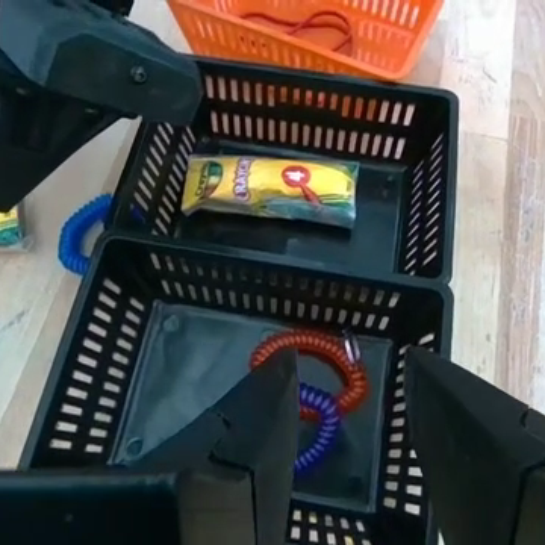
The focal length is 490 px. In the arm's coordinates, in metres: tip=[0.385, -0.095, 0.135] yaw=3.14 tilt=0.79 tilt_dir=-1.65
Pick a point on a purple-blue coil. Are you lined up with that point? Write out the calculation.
Purple-blue coil: pixel (318, 424)
Spot straight below the gripper: (305, 440)
Gap right in the picture ≈ 0.005 m
Gap up in the picture ≈ 0.006 m
Picture right, in the arm's axes = (cos(yaw), sin(yaw)) = (cos(3.14), sin(3.14)) = (-1.000, 0.002)
Picture up, in the arm's axes = (-sin(yaw), cos(yaw)) = (-0.002, -1.000)
Move = gap right × picture right + gap up × picture up = 0.005 × (-1.000, 0.002) + 0.006 × (-0.002, -1.000) = (-0.005, -0.006) m
New position = tip + move = (0.385, -0.095) + (-0.005, -0.006) = (0.380, -0.101) m
Distance to move = √((-0.005)² + (-0.006)²) = 0.008 m
Lined up (within 0.02 m)? 0.008 < 0.02, so yes
